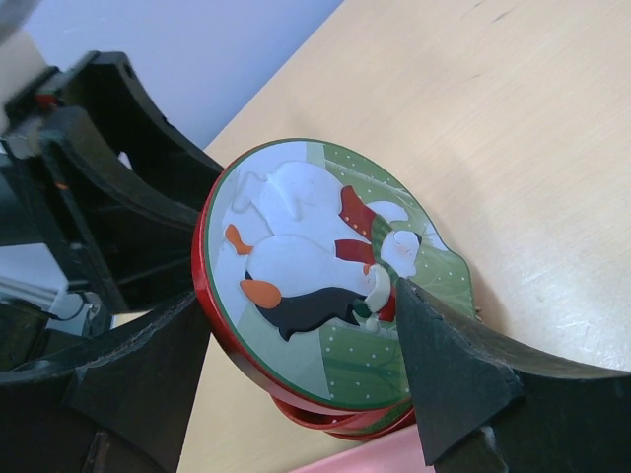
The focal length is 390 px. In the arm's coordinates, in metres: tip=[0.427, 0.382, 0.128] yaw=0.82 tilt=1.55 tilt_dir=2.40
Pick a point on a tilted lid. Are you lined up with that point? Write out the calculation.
Tilted lid: pixel (315, 246)
Where the gripper would land if lowered straight down: (303, 289)
Offset right in the picture ≈ 0.014 m
Offset up in the picture ≈ 0.009 m
Picture right, in the arm's axes = (cos(yaw), sin(yaw)) = (cos(0.82), sin(0.82)) = (0.682, 0.731)
Picture up, in the arm's axes = (-sin(yaw), cos(yaw)) = (-0.731, 0.682)
Move = offset right · picture right + offset up · picture up = 0.014 · (0.682, 0.731) + 0.009 · (-0.731, 0.682) = (0.003, 0.016) m
New position = tip + move = (0.427, 0.382) + (0.003, 0.016) = (0.430, 0.398) m
Length of the move = √(0.003² + 0.016²) = 0.016 m
Lined up (within 0.02 m)? 0.016 < 0.02, so yes
